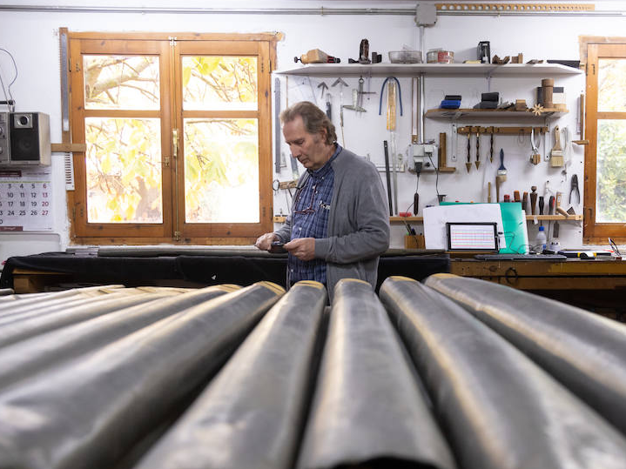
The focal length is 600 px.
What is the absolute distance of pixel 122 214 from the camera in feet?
17.1

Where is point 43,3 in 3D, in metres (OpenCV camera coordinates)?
(-2.16, -1.84, 5.21)

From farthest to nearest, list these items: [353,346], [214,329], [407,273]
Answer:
[407,273] > [214,329] > [353,346]

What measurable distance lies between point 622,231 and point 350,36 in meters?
2.78

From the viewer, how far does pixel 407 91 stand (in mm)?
5037

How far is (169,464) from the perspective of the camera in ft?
1.11

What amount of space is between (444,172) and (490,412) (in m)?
4.71

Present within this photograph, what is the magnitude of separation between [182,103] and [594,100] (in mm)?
3390

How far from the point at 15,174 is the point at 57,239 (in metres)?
0.61

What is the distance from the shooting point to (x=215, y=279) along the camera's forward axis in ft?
11.9

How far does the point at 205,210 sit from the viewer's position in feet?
17.0

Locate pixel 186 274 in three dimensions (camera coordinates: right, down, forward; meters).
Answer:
(-0.74, 0.25, 3.63)

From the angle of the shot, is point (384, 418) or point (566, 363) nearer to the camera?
point (384, 418)

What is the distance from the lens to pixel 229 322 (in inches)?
33.0

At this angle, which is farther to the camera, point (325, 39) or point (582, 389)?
point (325, 39)

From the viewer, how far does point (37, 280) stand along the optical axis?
3849mm

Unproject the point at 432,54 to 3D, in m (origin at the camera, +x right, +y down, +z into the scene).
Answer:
(0.93, -1.38, 4.78)

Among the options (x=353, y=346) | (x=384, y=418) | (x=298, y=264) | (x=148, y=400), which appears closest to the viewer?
(x=384, y=418)

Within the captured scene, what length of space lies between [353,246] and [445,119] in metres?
2.99

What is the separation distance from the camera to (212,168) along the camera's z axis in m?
5.18

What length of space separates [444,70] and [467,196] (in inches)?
40.0

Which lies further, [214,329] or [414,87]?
[414,87]

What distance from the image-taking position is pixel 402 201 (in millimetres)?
4985
